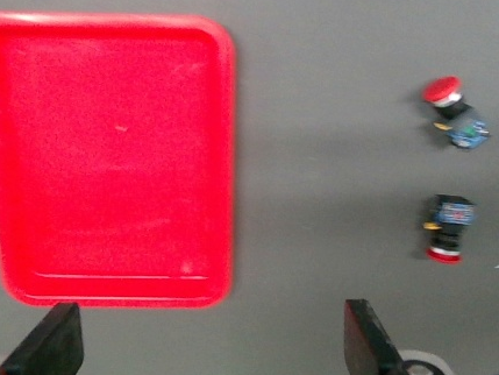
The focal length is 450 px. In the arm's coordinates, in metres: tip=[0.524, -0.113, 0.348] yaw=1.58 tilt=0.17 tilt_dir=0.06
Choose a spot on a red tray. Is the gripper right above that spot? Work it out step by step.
Red tray: at (106, 111)
Going straight down, the gripper lands at: (230, 139)
Error right in the image ~ -0.136 m
Error up in the image ~ 0.031 m
Image right, in the arm's axes = (cos(yaw), sin(yaw)) = (cos(1.58), sin(1.58)) = (-0.009, 1.000)
Image up, in the arm's axes = (-sin(yaw), cos(yaw)) = (-1.000, -0.009)
Move = error right * image right + error up * image up = -0.136 * (-0.009, 1.000) + 0.031 * (-1.000, -0.009) = (-0.030, -0.136) m
Target = tip + move = (0.524, -0.113) + (-0.030, -0.136) = (0.494, -0.249) m
Length of the move = sqrt((-0.030)**2 + (-0.136)**2) = 0.139 m
Lined up (within 0.02 m)? 0.139 >= 0.02, so no
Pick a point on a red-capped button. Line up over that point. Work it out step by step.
Red-capped button: at (442, 87)
Going straight down, the gripper lands at: (230, 139)
Error right in the image ~ 0.224 m
Error up in the image ~ 0.052 m
Image right, in the arm's axes = (cos(yaw), sin(yaw)) = (cos(1.58), sin(1.58)) = (-0.009, 1.000)
Image up, in the arm's axes = (-sin(yaw), cos(yaw)) = (-1.000, -0.009)
Move = error right * image right + error up * image up = 0.224 * (-0.009, 1.000) + 0.052 * (-1.000, -0.009) = (-0.054, 0.224) m
Target = tip + move = (0.524, -0.113) + (-0.054, 0.224) = (0.470, 0.111) m
Length of the move = sqrt((-0.054)**2 + 0.224**2) = 0.230 m
Lined up before moving (within 0.02 m)? 0.230 >= 0.02, so no
